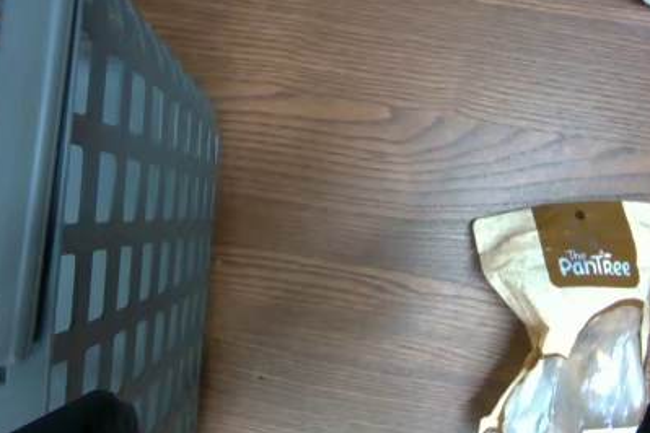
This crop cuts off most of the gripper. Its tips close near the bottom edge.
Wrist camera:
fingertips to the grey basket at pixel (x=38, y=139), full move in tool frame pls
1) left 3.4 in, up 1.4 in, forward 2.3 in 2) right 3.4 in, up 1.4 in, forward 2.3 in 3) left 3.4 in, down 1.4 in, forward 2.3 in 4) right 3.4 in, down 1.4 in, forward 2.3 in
1) left 3.4 in, up 1.4 in, forward 2.3 in
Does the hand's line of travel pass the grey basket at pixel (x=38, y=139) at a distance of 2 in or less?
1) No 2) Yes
1) No
